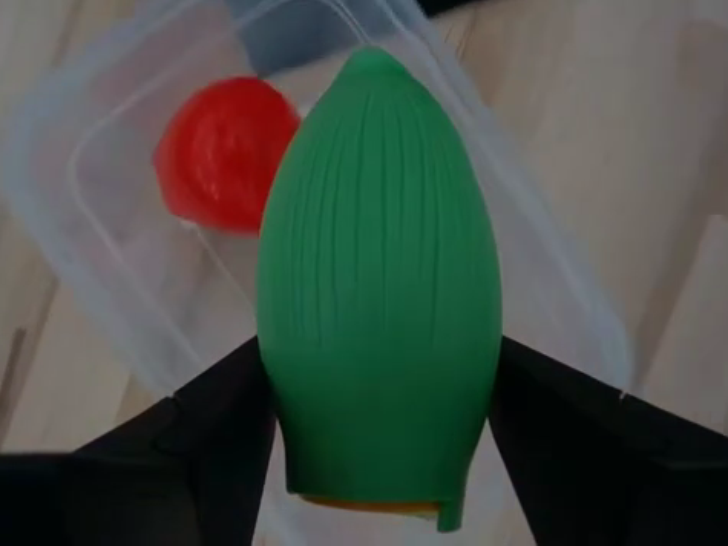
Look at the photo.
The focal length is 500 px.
Compared with the spot now at the image centre, does the red tomato located at <233, 124> slip out of the picture later or earlier when the camera turns right? Answer: Earlier
Suppose a laser rangefinder on the camera measures both. Which reflection returns later, the red tomato located at <233, 124> or the green ribbed oval toy? Answer: The red tomato
Which direction should the green ribbed oval toy be pushed, toward the camera or away from the camera, so it ends up the same distance from the lens as the red tomato located at <233, 124>? Answer: Away from the camera
If this image were projected onto a thin screen and watched from behind the screen, would the green ribbed oval toy appear to the left or right of the red tomato located at <233, 124>? Answer: Left
